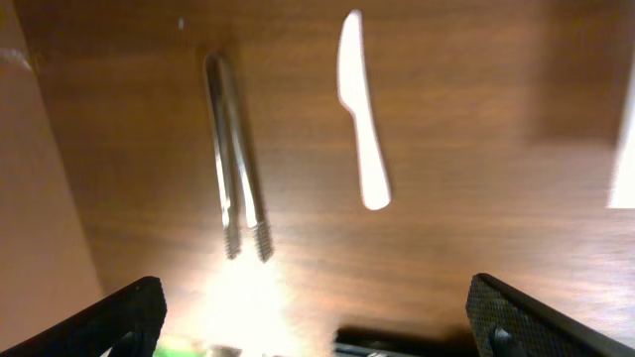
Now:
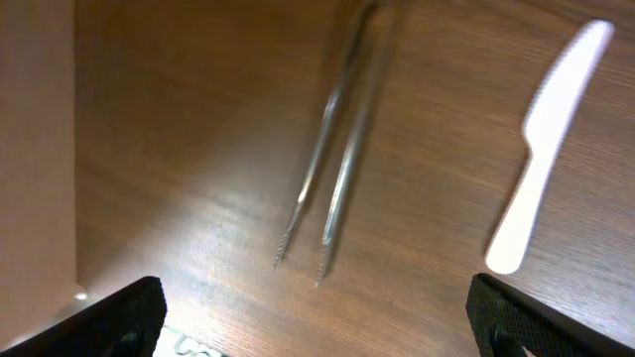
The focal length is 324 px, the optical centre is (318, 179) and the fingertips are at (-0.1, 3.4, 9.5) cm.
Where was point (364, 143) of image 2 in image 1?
[250, 148]
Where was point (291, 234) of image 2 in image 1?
[233, 231]
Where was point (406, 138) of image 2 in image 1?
[276, 135]
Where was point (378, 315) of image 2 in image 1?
[319, 274]
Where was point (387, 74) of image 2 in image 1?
[244, 96]
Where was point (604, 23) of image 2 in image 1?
[355, 11]
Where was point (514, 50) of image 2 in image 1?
[312, 50]
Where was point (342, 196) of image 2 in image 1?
[250, 189]
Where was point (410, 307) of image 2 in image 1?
[337, 260]
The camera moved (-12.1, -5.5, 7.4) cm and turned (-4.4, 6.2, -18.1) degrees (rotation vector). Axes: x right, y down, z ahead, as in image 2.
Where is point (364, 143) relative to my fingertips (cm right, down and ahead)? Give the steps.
Same point in image 1: (250, 148)
Lens distortion: small
Corrected for the turn = (250, 148) rotated by (4.4, -6.2, 18.1) degrees = (230, 96)
Shift in x = 230 - 364 = -134 px
Pixels from centre = 230 - 318 = -88 px
Depth = (focal length * move right - pixels from centre * move ahead) / shift = (324 * (-12.1) - (-88) * 7.4) / (-134) = (-3920.4 - (-651.2)) / (-134) = -3269.2 / (-134) = 24.4 cm
Right of the camera = (x - centre x) * depth / focal length = (364 - 318) * 24.4 / 324 = 3.5 cm
Down from the camera = (y - centre y) * depth / focal length = (143 - 179) * 24.4 / 324 = -2.7 cm
From the fingertips = (right, down, depth) - fingertips = (3.5, -2.7, 24.4) - (-0.1, 3.4, 9.5) = (3.6, -6.1, 14.9) cm
Would closing now pinch that exact spot? no
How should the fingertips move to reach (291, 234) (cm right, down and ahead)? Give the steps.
Same point in image 1: (233, 231)
Lens distortion: small
Corrected for the turn = (233, 231) rotated by (4.4, -6.2, 18.1) degrees = (187, 172)
Shift in x = 187 - 291 = -104 px
Pixels from centre = 187 - 318 = -131 px
Depth = (focal length * move right - pixels from centre * move ahead) / shift = (324 * (-12.1) - (-131) * 7.4) / (-104) = (-3920.4 - (-969.4)) / (-104) = -2951 / (-104) = 28.4 cm
Right of the camera = (x - centre x) * depth / focal length = (291 - 318) * 28.4 / 324 = -2.4 cm
Down from the camera = (y - centre y) * depth / focal length = (234 - 179) * 28.4 / 324 = 4.8 cm
From the fingertips = (right, down, depth) - fingertips = (-2.4, 4.8, 28.4) - (-0.1, 3.4, 9.5) = (-2.3, 1.4, 18.9) cm
Would closing now pinch that exact spot? no
